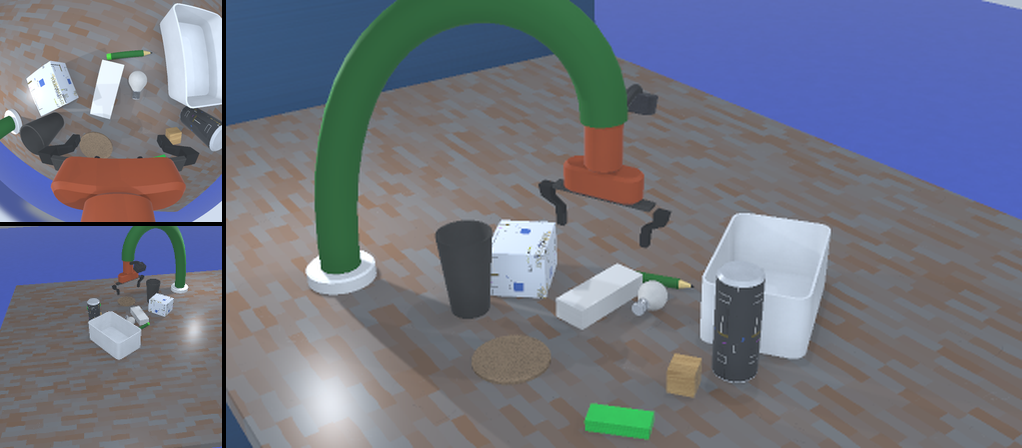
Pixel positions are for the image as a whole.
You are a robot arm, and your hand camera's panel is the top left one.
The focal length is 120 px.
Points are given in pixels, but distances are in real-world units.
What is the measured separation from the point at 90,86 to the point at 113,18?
170mm

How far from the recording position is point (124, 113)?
0.884ft

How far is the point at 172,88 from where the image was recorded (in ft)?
0.709

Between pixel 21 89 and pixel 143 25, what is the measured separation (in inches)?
14.74

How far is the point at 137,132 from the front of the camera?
0.280 meters

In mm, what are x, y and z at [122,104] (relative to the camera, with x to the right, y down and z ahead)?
(27, -15, 263)

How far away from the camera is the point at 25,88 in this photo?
0.908 feet

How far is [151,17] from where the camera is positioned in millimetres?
193

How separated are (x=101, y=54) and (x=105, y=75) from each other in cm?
5.5

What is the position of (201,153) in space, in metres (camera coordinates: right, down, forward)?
(0.299, 0.143, 0.284)

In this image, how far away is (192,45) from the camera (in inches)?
7.76

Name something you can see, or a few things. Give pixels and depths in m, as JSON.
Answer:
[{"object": "block", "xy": [106, 88], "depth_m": 0.229}, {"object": "coaster", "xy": [96, 145], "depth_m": 0.299}, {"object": "can", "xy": [206, 127], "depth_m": 0.150}, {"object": "box", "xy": [51, 87], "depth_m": 0.199}, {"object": "marker", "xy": [127, 54], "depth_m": 0.216}, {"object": "bulb", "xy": [137, 83], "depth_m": 0.210}]

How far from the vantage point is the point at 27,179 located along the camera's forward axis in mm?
1702

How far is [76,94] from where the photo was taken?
25.7cm

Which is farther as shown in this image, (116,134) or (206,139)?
(116,134)

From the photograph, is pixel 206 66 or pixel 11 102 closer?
pixel 206 66

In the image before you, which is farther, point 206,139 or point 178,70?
point 178,70

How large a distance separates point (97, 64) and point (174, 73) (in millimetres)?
163
